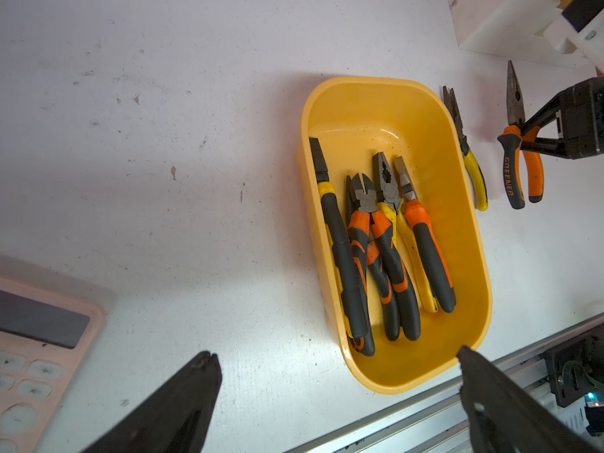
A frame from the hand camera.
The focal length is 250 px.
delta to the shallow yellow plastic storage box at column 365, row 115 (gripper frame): 3.3 centimetres right; 6.2 centimetres up; 22.7 centimetres forward
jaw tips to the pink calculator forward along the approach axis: 5.2 centimetres
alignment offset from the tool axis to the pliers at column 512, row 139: 21.5 centimetres right; 3.4 centimetres up
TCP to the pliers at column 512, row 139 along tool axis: 25.4 centimetres
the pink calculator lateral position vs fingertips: 19.0 centimetres left
